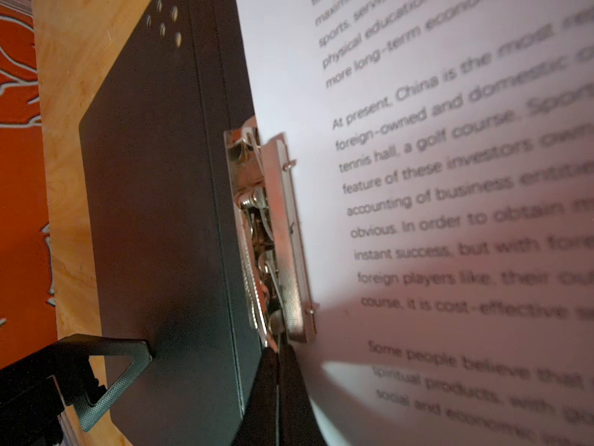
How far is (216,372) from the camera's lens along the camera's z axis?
0.449ft

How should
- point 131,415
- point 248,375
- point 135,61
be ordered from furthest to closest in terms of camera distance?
point 131,415, point 135,61, point 248,375

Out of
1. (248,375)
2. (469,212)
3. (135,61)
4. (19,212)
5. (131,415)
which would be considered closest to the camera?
(469,212)

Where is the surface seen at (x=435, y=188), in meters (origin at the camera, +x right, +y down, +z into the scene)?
(0.036, -0.009, 0.068)

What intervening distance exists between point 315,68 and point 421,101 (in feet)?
0.124

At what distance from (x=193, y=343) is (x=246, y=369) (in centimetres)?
4.6

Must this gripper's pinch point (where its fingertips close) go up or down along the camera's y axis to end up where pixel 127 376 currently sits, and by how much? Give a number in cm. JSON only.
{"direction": "down", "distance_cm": 6.2}

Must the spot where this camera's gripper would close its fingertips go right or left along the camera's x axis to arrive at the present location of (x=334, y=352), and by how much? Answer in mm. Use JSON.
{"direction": "right", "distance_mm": 21}

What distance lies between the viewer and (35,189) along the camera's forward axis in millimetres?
463

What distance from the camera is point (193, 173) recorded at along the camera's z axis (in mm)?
135

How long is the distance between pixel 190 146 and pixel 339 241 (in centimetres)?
10.0

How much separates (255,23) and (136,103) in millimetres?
130

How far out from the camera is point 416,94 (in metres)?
0.068

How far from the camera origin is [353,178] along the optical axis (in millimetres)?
81

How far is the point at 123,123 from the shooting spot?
193 mm

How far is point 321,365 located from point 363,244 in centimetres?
4.7

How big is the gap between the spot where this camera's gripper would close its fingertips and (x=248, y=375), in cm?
3.7

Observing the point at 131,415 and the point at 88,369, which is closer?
the point at 88,369

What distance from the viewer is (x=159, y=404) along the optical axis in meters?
0.184

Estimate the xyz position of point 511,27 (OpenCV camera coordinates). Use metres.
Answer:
(0.046, -0.040, 0.056)

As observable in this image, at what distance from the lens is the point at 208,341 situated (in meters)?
0.139

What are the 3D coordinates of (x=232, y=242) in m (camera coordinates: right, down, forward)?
(-0.032, 0.009, 0.120)

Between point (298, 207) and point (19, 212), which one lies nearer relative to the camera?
point (298, 207)

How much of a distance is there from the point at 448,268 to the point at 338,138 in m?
0.048

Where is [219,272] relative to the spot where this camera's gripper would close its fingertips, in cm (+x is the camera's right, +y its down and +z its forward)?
(-3.3, -2.4, 3.3)

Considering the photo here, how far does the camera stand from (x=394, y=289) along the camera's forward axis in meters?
0.081

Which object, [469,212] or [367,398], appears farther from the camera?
[367,398]
